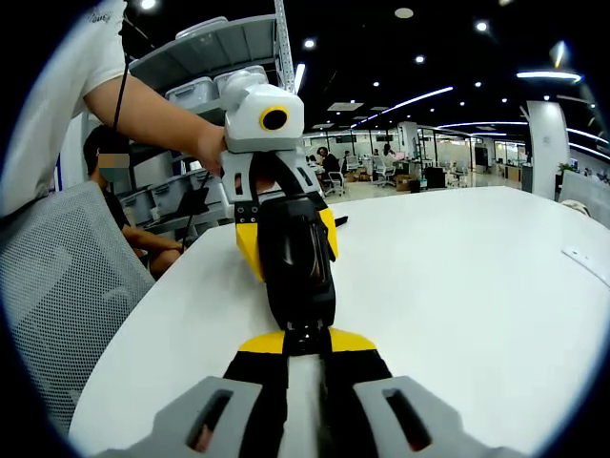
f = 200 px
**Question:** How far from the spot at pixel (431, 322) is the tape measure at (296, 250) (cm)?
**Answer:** roughly 10.7 cm

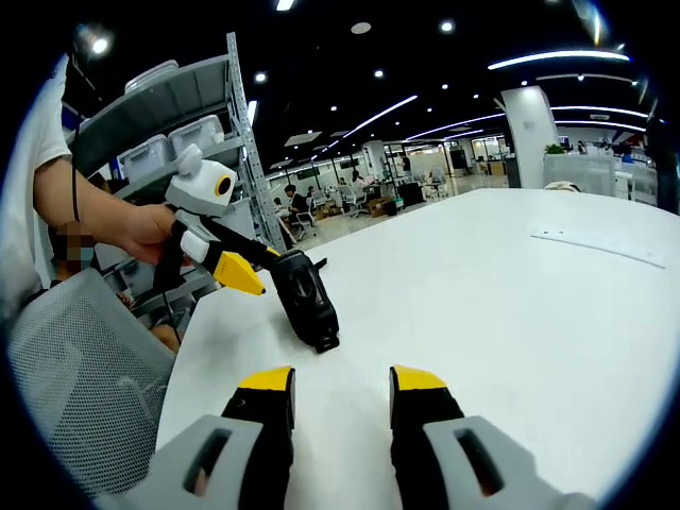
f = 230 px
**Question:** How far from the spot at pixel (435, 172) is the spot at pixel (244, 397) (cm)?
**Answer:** roughly 555.4 cm

